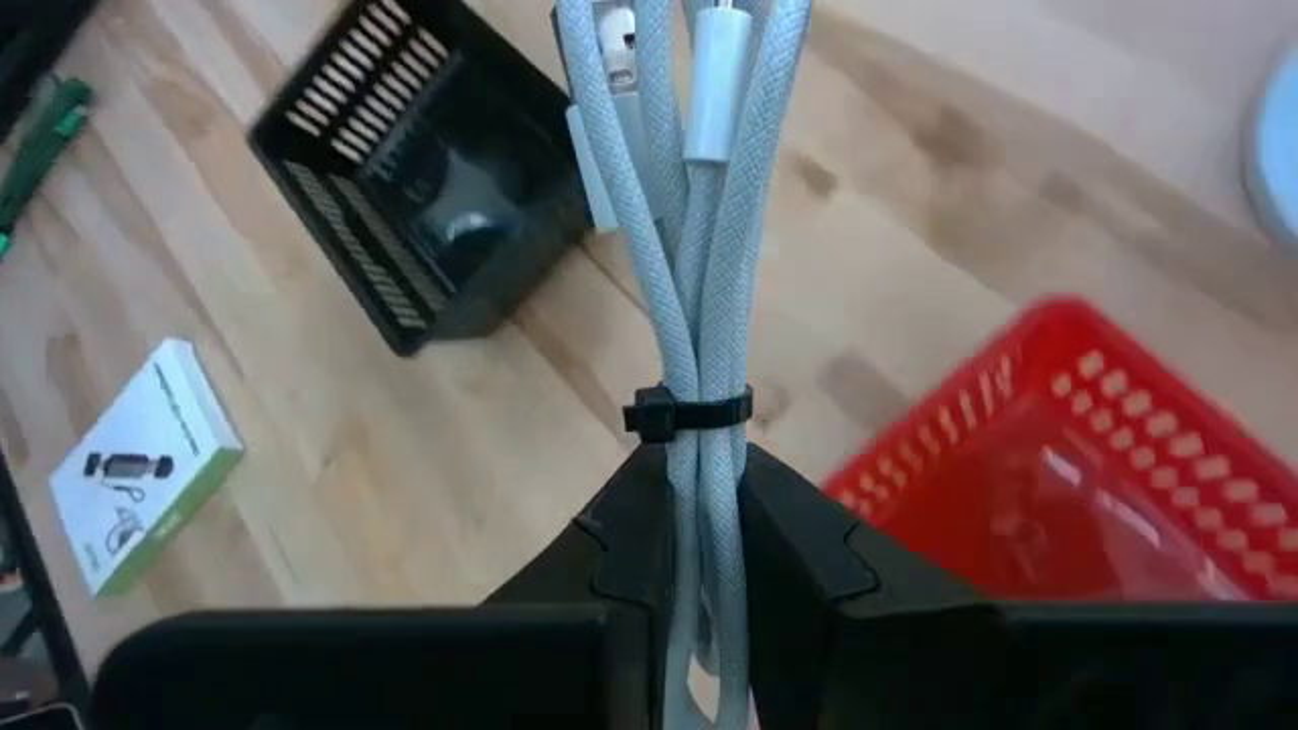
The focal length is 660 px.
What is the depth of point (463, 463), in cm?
29.0
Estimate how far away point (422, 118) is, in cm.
32.7
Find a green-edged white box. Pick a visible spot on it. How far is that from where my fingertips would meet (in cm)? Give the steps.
Where the fingertips would meet: pixel (710, 471), depth ≈ 10.9 cm
Green-edged white box: pixel (151, 463), depth ≈ 34.5 cm
Ahead = object depth − fingertip depth = 34.5 − 10.9 = 23.6 cm
Right of the fingertips ≈ -27.2 cm
Down from the fingertips ≈ 3.7 cm
Straight-line distance = √(ahead² + right² + down²) = √(23.6² + (-27.2)² + 3.7²) = 36.2 cm
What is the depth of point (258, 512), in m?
0.332
